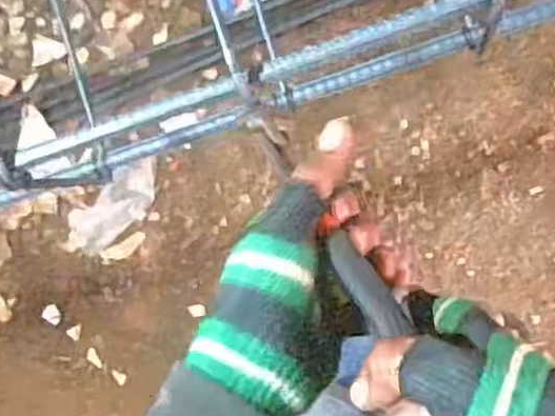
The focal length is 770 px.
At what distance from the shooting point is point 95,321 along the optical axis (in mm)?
1439

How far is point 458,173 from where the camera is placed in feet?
4.193

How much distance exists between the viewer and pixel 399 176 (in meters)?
1.295

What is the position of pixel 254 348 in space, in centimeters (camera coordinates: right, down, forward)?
(-1.0, 6.7, 36.7)

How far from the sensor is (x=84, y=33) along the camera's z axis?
1433mm

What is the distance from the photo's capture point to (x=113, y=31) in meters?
1.444

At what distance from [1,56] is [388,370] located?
1326 millimetres

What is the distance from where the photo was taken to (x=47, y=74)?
145.4 cm

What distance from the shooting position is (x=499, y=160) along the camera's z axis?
126.0 cm

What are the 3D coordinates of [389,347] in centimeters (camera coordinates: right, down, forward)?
(5.0, 6.2, 33.9)

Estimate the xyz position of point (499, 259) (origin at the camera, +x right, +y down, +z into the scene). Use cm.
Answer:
(37.3, 8.6, 126.5)

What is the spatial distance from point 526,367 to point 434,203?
0.977m

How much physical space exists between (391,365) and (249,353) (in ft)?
0.237

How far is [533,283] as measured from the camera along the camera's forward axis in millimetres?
1253

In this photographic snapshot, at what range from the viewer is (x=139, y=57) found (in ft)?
4.742
